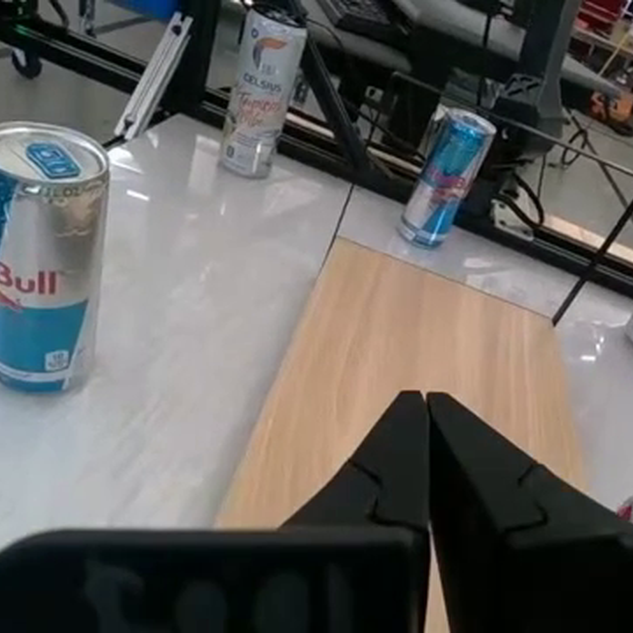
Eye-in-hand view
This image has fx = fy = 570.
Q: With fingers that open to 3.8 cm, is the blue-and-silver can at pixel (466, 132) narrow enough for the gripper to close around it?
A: no
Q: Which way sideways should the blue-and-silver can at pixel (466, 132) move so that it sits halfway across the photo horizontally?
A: left
